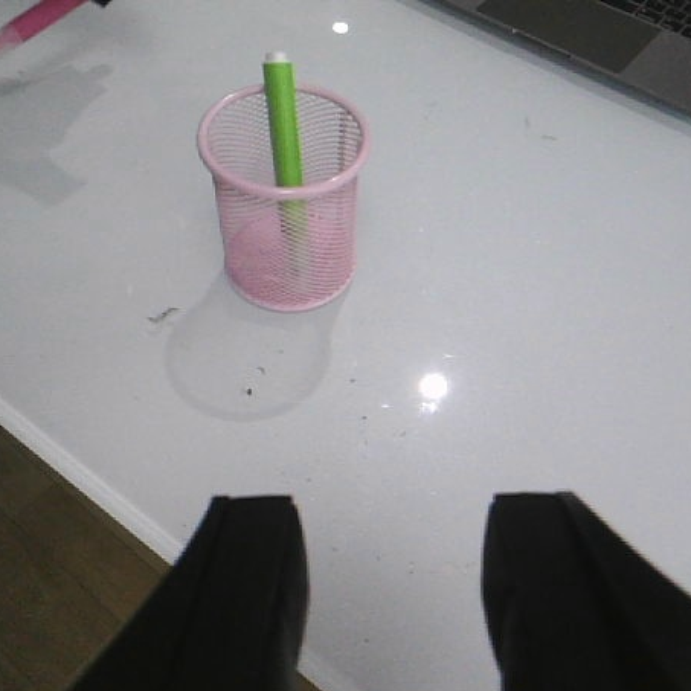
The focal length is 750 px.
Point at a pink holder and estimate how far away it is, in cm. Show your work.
Location: (287, 237)
Edge pixels: (217, 198), (356, 198)
Apparent size = 356 - 217 = 139 px
Physical size: about 7.2 cm
Distance from the camera = focal length * physical size / apparent size = 750 * 7.2 / 139 = 38.8 cm
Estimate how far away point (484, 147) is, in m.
0.552
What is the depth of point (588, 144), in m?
0.560
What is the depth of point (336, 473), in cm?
39.2
